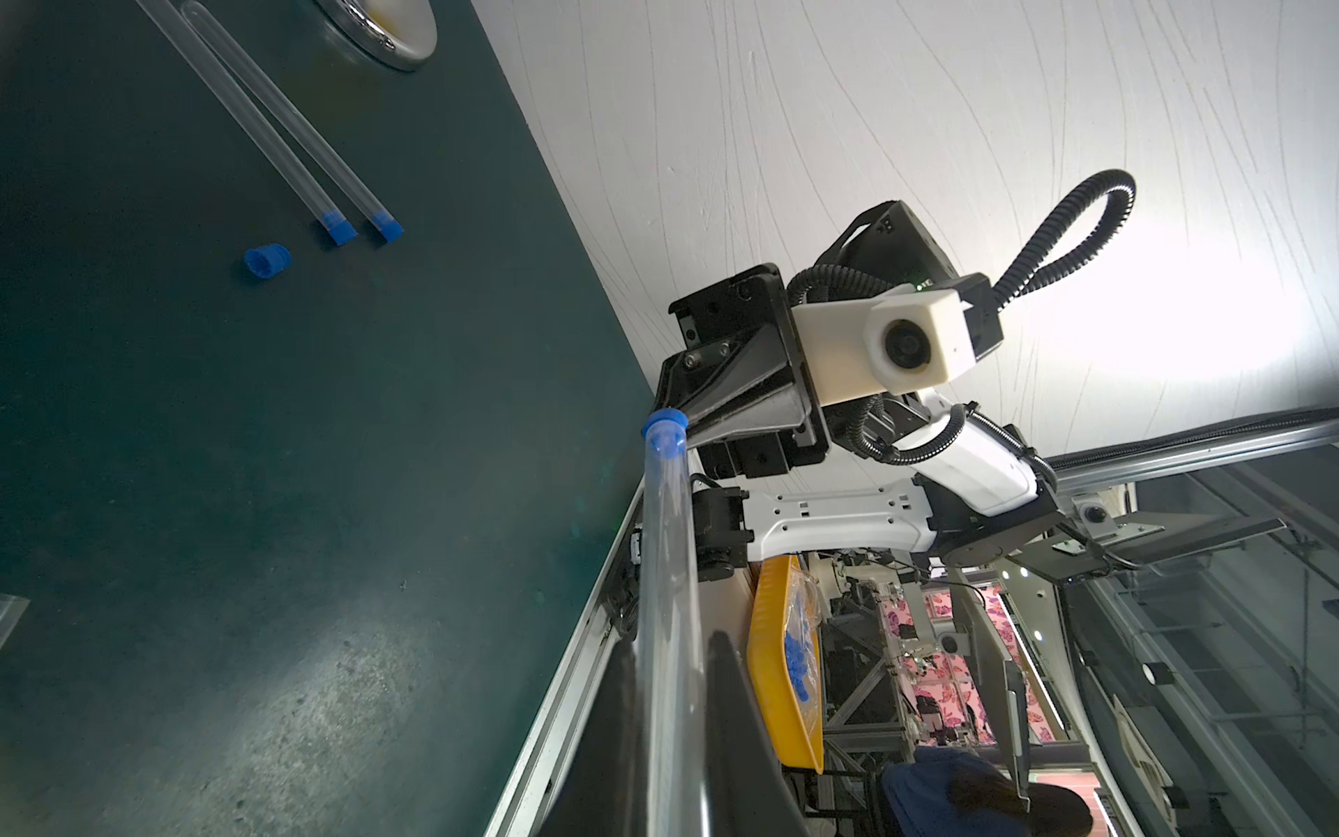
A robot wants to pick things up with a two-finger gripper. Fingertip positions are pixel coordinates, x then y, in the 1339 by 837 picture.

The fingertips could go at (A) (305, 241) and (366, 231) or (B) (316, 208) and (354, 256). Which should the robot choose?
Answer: A

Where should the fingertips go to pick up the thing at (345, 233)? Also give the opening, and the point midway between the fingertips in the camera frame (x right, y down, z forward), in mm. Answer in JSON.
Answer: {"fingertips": [[296, 220], [370, 243]], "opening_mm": 52, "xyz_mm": [-236, -116, 340]}

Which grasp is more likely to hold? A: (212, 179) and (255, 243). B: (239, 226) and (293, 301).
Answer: B

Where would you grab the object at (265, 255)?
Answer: [[245, 234], [286, 295]]

